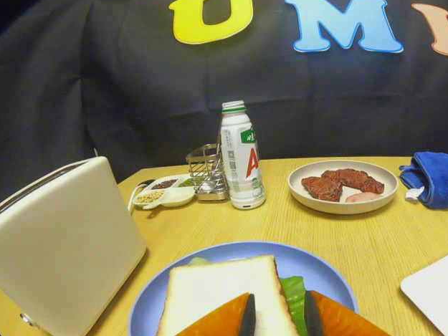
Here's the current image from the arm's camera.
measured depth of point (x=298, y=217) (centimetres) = 35.2
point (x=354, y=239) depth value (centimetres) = 26.0
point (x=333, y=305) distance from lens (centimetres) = 9.3
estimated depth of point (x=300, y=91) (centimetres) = 63.2
